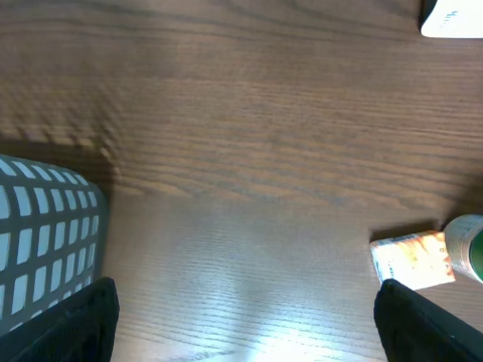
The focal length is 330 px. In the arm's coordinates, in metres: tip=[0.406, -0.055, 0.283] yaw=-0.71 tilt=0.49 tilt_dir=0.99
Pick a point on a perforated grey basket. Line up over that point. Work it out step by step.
Perforated grey basket: pixel (14, 211)
Spot straight below the gripper: (259, 218)
Offset right in the picture: about -0.165 m
Offset up in the picture: about 0.016 m
Picture right, in the arm's axes = (cos(yaw), sin(yaw)) = (cos(-0.71), sin(-0.71)) = (0.758, -0.652)
Picture up, in the arm's axes = (-sin(yaw), cos(yaw)) = (0.652, 0.758)
Move = offset right * picture right + offset up * picture up = -0.165 * (0.758, -0.652) + 0.016 * (0.652, 0.758) = (-0.115, 0.120) m
Goal = tip + move = (0.406, -0.055) + (-0.115, 0.120) = (0.291, 0.065) m
Distance to move = sqrt((-0.115)^2 + 0.120^2) = 0.166 m
Lined up to begin with (within 0.02 m)? 0.166 >= 0.02, so no
